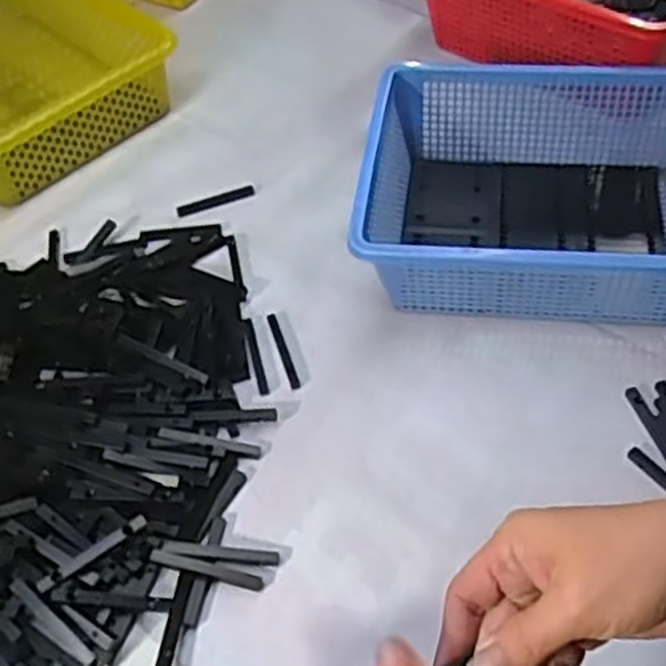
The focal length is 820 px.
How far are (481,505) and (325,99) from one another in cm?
54.3

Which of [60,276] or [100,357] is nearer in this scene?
[100,357]

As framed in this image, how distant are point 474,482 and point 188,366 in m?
0.240

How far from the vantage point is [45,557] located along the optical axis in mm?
564

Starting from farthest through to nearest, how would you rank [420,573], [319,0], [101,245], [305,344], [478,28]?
[319,0], [478,28], [101,245], [305,344], [420,573]

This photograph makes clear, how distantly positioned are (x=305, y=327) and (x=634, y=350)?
0.894 feet

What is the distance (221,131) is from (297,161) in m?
0.099

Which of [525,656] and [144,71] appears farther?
[144,71]

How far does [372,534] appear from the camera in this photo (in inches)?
22.84

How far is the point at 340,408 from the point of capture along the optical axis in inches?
25.56

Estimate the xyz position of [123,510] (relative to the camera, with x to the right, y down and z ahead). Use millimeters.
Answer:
(-145, 124, 582)

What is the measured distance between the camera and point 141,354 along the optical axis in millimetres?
662

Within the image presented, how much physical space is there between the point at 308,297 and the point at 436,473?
0.681ft

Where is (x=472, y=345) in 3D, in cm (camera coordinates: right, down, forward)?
(11.3, 1.0, 66.4)

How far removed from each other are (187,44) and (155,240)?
339 mm

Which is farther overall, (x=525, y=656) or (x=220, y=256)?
(x=220, y=256)

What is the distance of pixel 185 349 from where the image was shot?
677 millimetres

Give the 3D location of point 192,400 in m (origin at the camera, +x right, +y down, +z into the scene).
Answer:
(-0.108, 0.052, 0.641)

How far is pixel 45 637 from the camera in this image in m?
0.541

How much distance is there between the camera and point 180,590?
56.5 centimetres

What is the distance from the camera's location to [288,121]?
2.958 ft

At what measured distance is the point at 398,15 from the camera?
1014 mm

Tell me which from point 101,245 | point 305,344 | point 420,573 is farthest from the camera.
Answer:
point 101,245
